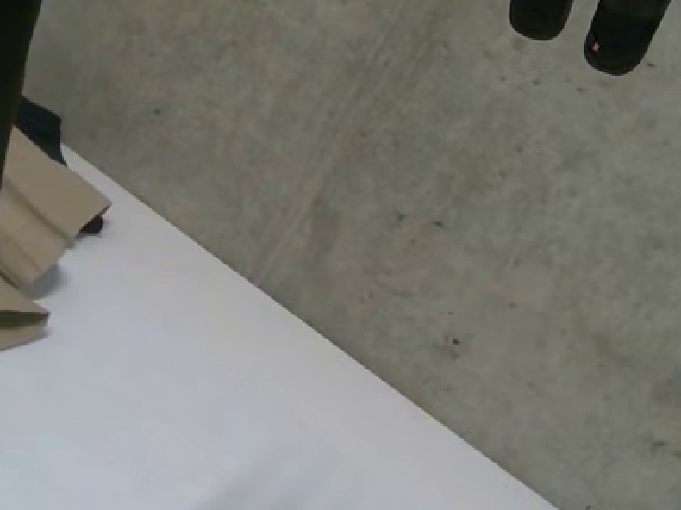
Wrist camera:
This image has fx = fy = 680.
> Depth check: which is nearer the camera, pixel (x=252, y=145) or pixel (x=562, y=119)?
Of the two, pixel (x=252, y=145) and pixel (x=562, y=119), the one nearest the camera is pixel (x=562, y=119).
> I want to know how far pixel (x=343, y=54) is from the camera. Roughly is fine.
From the lens, pixel (x=343, y=54) is about 692 mm away.
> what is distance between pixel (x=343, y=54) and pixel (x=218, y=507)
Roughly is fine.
Taking depth into account, pixel (x=343, y=54) and pixel (x=218, y=507) are 463 mm apart.
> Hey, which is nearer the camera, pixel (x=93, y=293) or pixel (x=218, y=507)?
Depth-wise, of pixel (x=93, y=293) and pixel (x=218, y=507), the nearer is pixel (x=218, y=507).
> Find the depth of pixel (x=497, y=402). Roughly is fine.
Pixel (x=497, y=402) sits 673 mm from the camera.
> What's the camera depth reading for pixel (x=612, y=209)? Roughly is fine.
The photo places pixel (x=612, y=209) at a depth of 619 mm.
